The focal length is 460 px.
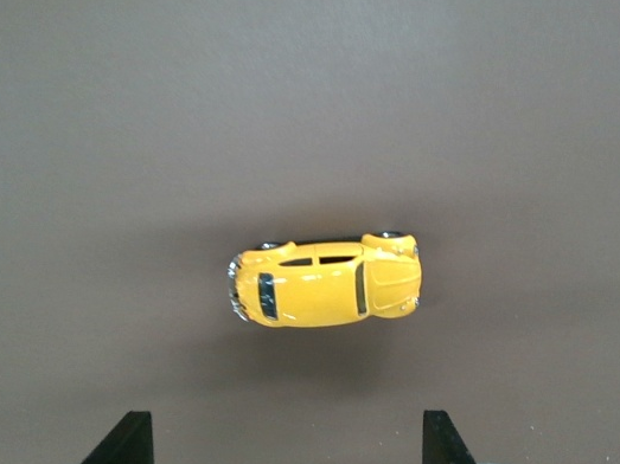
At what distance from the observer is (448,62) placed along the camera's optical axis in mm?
247

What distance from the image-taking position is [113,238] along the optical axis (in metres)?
0.26

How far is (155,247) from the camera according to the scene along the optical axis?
0.872 ft

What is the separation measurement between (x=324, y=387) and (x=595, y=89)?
0.23 metres

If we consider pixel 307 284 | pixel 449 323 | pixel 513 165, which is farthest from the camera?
pixel 449 323

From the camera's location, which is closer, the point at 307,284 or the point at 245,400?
the point at 307,284

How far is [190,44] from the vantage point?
24.3 centimetres

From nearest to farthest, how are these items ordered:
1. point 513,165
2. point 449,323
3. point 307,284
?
point 307,284
point 513,165
point 449,323

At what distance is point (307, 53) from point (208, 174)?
8.4 centimetres

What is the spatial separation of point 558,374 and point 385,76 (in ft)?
0.71

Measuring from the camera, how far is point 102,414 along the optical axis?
28.8cm

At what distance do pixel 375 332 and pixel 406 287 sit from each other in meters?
0.04

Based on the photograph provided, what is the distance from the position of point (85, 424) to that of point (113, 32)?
235 mm

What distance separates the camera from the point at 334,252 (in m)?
0.25

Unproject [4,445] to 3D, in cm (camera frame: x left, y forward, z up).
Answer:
(19.6, 29.1, -13.7)

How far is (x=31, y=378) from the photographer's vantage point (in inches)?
11.10

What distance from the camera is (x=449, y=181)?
26.1 centimetres

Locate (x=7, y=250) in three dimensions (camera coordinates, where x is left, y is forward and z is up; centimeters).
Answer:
(17.4, 26.5, -1.1)

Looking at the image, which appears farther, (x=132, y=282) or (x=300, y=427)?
(x=300, y=427)

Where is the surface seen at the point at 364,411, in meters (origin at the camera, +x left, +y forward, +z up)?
(-0.035, 0.291, -0.116)

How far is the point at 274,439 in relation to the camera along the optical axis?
294 millimetres

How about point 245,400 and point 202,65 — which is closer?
point 202,65

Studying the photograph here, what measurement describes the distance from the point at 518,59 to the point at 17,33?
26.4 cm
